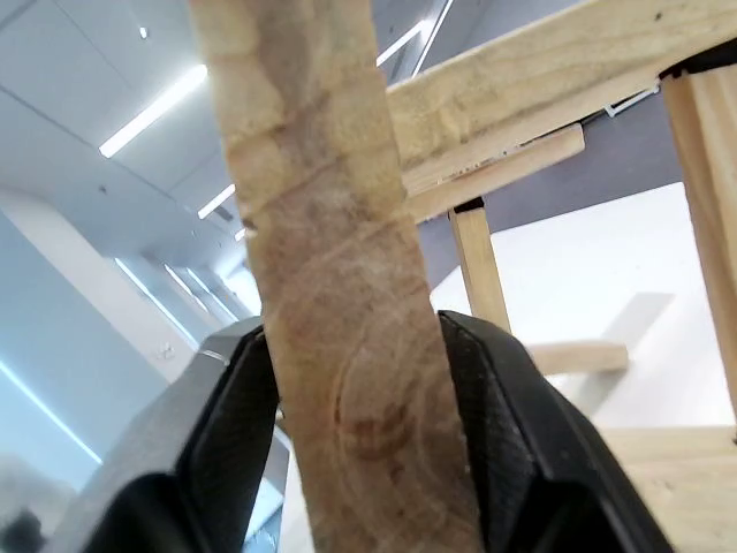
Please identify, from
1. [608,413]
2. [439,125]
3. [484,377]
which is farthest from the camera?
[608,413]

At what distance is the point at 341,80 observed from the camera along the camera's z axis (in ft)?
0.230

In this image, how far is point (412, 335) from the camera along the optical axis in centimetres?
7.0

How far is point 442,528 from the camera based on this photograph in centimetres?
7.0

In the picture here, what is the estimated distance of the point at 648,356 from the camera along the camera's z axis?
270mm

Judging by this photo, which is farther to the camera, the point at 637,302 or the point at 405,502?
the point at 637,302

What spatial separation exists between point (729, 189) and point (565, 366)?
0.171 meters

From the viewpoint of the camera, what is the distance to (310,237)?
0.070 metres

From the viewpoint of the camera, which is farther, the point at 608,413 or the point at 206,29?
the point at 608,413

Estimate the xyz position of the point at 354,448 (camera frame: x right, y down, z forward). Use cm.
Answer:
(-0.3, 3.0, 6.9)

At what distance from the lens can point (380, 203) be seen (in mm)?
71

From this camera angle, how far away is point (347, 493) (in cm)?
7.0

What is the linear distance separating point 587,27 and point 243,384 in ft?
0.416

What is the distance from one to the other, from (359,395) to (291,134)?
0.054 m

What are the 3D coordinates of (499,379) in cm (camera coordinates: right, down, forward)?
(2.4, 1.5, 6.3)

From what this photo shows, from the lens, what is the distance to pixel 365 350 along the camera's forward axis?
7.0 centimetres

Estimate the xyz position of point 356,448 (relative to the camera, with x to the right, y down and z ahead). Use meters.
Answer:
(-0.002, 0.030, 0.069)

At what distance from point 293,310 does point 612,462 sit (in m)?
0.060

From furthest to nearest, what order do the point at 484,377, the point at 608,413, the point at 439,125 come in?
the point at 608,413, the point at 439,125, the point at 484,377

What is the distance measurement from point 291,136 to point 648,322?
1.129 feet

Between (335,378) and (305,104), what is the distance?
5.5 cm

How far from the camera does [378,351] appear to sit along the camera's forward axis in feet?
0.229

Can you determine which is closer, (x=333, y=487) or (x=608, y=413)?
(x=333, y=487)
